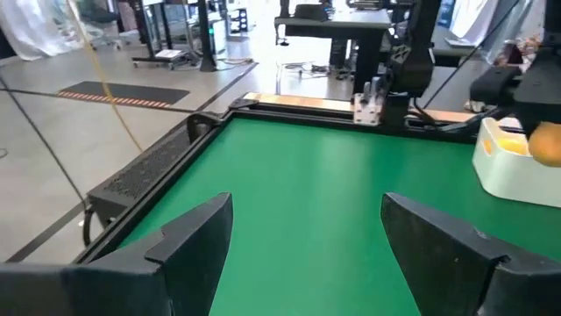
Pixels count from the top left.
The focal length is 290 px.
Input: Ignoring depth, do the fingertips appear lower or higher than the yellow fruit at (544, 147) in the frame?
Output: Lower.
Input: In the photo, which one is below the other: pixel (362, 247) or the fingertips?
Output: Pixel (362, 247).
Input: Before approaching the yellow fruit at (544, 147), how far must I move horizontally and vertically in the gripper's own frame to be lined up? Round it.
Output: Right by 0.32 metres; down by 0.05 metres.
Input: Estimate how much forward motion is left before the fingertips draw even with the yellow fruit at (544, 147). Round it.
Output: Approx. 0.25 metres.
